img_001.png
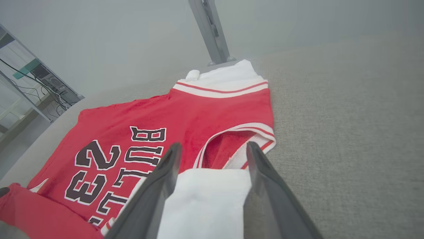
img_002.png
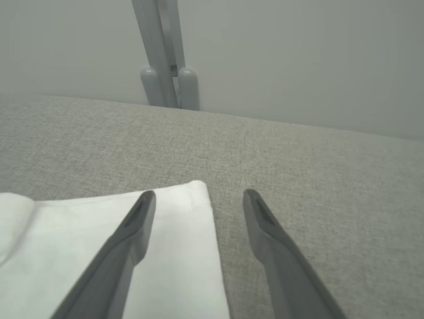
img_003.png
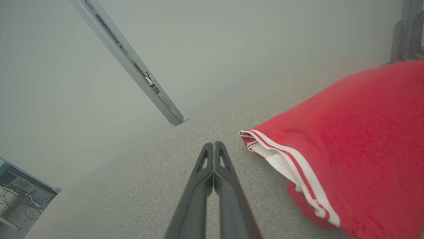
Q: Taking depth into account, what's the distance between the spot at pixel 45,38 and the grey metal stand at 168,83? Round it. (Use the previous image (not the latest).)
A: Approximately 29 cm.
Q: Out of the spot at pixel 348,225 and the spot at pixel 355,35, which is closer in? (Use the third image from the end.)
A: The spot at pixel 348,225 is nearer.
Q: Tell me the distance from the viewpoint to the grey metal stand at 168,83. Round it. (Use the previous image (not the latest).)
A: Approximately 48 cm.
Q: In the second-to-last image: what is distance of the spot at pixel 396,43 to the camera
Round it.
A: 32 cm, roughly.
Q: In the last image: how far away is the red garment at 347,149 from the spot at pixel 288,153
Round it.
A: Around 5 cm.
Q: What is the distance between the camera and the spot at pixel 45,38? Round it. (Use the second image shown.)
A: About 46 cm.
